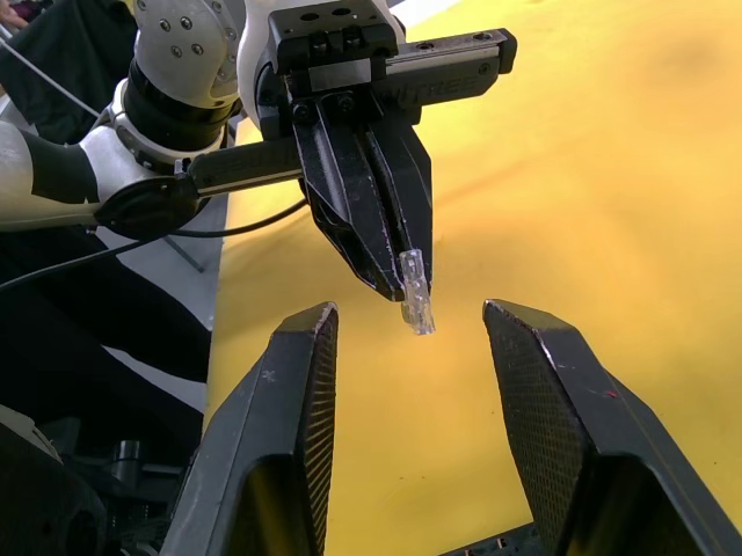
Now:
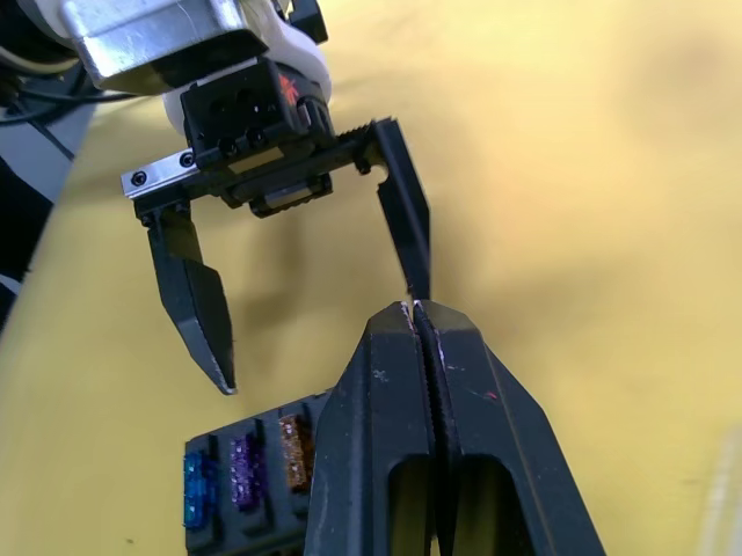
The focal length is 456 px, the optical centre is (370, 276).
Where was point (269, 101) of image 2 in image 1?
moved
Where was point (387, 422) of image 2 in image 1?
on the gripper
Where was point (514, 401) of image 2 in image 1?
on the gripper
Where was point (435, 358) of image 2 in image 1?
on the gripper
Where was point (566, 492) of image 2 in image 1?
on the gripper
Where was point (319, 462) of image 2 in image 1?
on the gripper
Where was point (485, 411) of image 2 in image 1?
on the gripper
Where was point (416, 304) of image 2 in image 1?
on the gripper
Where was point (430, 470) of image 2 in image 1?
on the gripper
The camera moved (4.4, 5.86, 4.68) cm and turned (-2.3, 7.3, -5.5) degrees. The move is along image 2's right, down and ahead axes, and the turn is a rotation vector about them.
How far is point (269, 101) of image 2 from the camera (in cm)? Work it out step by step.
Match in image 1: it moved, so can't triangulate
Depth by eye ≈ 13.9 cm
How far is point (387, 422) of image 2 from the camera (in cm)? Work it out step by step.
Match in image 1: it moves with the camera, so can't triangulate
Depth by eye ≈ 6.1 cm
